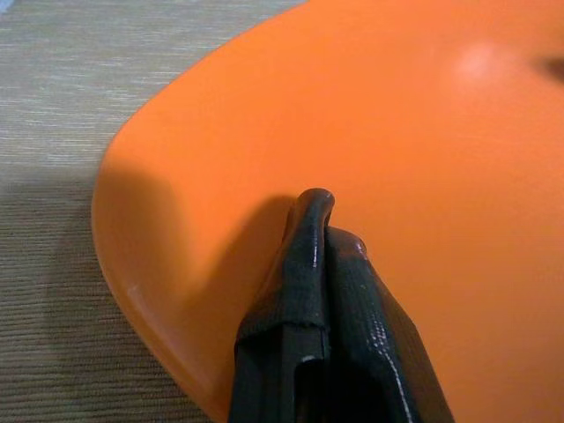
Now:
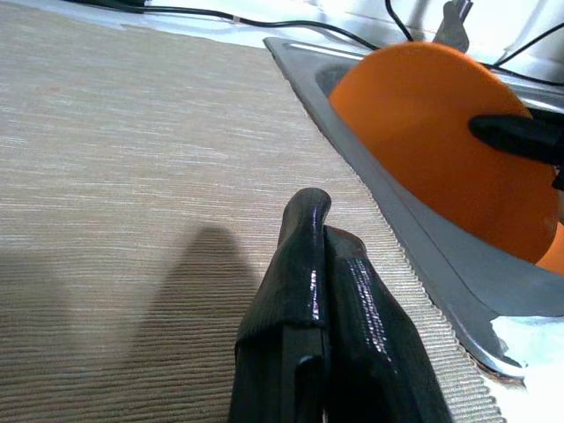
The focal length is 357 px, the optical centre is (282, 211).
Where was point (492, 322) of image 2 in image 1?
out of view
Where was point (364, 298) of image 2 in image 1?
on the gripper
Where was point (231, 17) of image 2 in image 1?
out of view
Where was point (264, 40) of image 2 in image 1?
out of view
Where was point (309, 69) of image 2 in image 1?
out of view
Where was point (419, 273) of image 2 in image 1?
out of view
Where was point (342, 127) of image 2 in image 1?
out of view
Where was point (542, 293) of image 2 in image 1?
out of view
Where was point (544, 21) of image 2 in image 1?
out of view
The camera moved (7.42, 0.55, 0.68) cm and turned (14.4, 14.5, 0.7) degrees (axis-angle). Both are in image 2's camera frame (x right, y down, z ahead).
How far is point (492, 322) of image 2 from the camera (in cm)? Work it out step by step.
Match in image 1: out of view, so can't triangulate
Depth by eye ≈ 12.7 cm
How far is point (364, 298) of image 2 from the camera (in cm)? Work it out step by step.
Match in image 1: it moves with the camera, so can't triangulate
Depth by eye ≈ 6.4 cm
